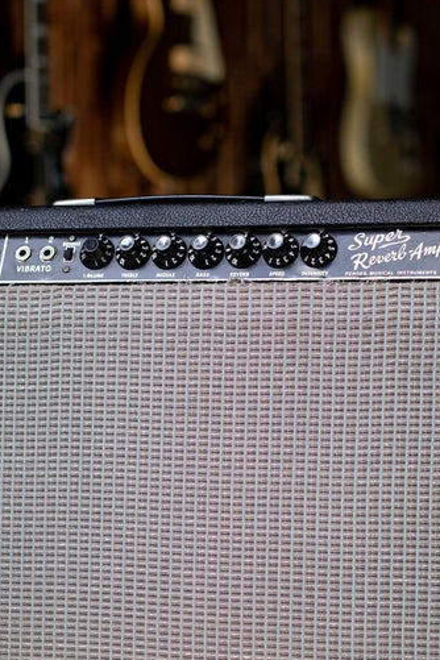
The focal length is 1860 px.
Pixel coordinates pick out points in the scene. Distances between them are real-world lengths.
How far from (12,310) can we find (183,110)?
2.24 meters

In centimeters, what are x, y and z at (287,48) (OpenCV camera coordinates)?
(15, -63, 415)

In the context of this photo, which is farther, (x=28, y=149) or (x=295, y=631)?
(x=28, y=149)

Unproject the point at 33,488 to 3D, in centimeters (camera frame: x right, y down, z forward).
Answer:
(-15, 12, 145)

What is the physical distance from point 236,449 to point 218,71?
2.40 meters

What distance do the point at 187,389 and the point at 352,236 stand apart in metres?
0.17

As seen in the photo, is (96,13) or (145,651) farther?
(96,13)

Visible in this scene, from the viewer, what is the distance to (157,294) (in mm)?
1420

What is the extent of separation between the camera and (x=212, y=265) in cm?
141

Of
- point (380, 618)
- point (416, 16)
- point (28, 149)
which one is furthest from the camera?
point (416, 16)

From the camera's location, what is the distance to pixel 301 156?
13.5 feet

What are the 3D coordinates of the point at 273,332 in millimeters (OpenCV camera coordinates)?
(40, 2, 1390)

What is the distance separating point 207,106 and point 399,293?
2408 mm

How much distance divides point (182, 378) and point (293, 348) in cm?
9

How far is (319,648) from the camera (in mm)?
1368

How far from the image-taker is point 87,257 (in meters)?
1.44

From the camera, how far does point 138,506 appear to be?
1.42 m

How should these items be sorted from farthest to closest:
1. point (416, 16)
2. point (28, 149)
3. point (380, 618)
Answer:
1. point (416, 16)
2. point (28, 149)
3. point (380, 618)

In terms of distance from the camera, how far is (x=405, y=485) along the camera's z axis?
1352 millimetres

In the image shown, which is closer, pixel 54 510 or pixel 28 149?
pixel 54 510

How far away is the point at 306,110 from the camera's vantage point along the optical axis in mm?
4163

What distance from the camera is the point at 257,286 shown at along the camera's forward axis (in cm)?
140

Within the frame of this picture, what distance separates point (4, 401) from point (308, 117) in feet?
9.18
